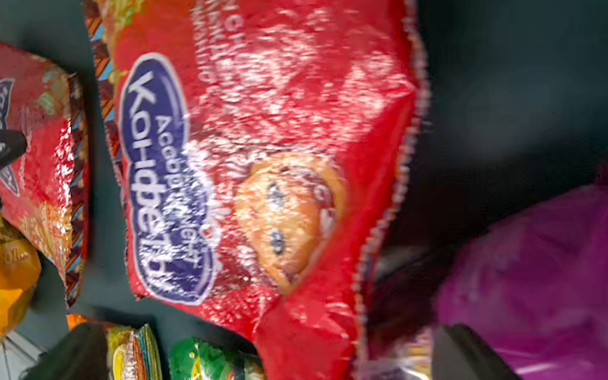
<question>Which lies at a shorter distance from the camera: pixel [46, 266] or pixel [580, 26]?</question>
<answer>pixel [580, 26]</answer>
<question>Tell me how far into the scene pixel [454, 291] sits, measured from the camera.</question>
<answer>5 inches</answer>
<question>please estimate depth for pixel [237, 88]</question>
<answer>7 inches</answer>
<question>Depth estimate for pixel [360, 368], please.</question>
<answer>6 inches</answer>
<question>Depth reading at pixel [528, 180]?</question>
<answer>7 inches</answer>
